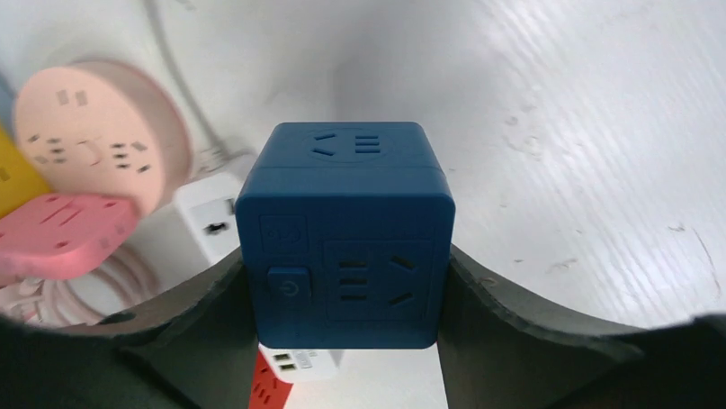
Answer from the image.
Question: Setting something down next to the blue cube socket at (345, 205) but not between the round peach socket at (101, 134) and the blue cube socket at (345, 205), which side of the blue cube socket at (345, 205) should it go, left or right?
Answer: Right.

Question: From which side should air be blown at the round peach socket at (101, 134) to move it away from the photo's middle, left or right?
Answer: Right.

